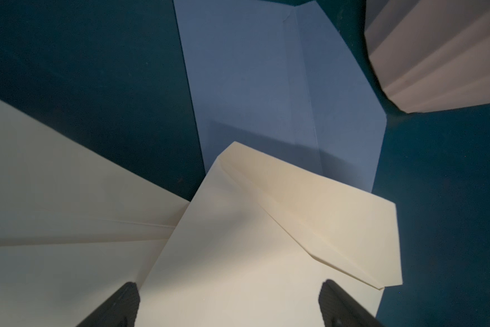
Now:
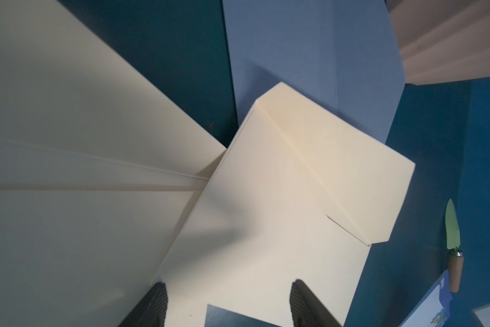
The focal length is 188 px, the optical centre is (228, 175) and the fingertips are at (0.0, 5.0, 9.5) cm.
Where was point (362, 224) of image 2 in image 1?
[366, 268]
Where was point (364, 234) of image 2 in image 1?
[373, 277]
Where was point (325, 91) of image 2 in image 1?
[300, 135]
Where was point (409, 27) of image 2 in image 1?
[393, 65]
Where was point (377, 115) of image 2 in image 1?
[361, 154]
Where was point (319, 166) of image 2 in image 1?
[294, 209]
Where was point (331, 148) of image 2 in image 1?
[301, 192]
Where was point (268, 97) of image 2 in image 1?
[227, 154]
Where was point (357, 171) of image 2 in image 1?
[335, 214]
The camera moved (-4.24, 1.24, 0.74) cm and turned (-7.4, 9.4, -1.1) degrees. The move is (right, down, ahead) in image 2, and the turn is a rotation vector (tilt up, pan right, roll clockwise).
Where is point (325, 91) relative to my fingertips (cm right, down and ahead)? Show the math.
Same point in image 1: (300, 135)
Lens distortion: small
With the camera's turn undone = (300, 135) rotated by (7.4, -9.4, 1.1) degrees = (269, 112)
Parallax in x = 269 - 325 = -56 px
Pixels from centre = 269 - 228 = 41 px
Depth = (focal length * move right - pixels from centre * move ahead) / parallax = (188 * (-4.24) - 41 * 0.74) / (-56) = (-797.12 - 30.34) / (-56) = -827.46 / (-56) = 14.8 cm
Right of the camera ~ 7.7 cm
Down from the camera ~ -6.2 cm
From the fingertips = (right, down, depth) - fingertips = (7.7, -6.2, 14.8) - (0.0, 5.0, 9.5) = (7.7, -11.2, 5.3) cm
Is that point where the fingertips would close? no
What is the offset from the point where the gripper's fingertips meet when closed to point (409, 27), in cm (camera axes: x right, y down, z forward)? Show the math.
Same point in image 1: (393, 65)
Lens distortion: small
With the camera's turn undone = (393, 65) rotated by (7.4, -9.4, 1.1) degrees = (357, 49)
Parallax in x = 357 - 409 = -52 px
Pixels from centre = 357 - 228 = 129 px
Depth = (focal length * move right - pixels from centre * move ahead) / parallax = (188 * (-4.24) - 129 * 0.74) / (-52) = (-797.12 - 95.46) / (-52) = -892.58 / (-52) = 17.2 cm
Right of the camera ~ 16.6 cm
Down from the camera ~ -12.7 cm
From the fingertips = (right, down, depth) - fingertips = (16.6, -12.7, 17.2) - (0.0, 5.0, 9.5) = (16.6, -17.7, 7.7) cm
Is that point where the fingertips would close? no
